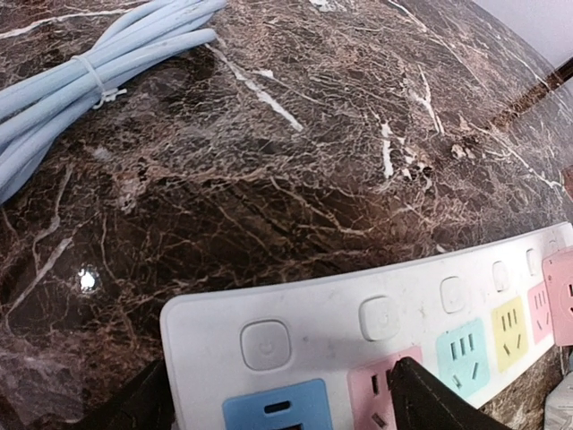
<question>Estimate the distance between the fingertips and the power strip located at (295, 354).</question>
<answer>0.014 m.</answer>
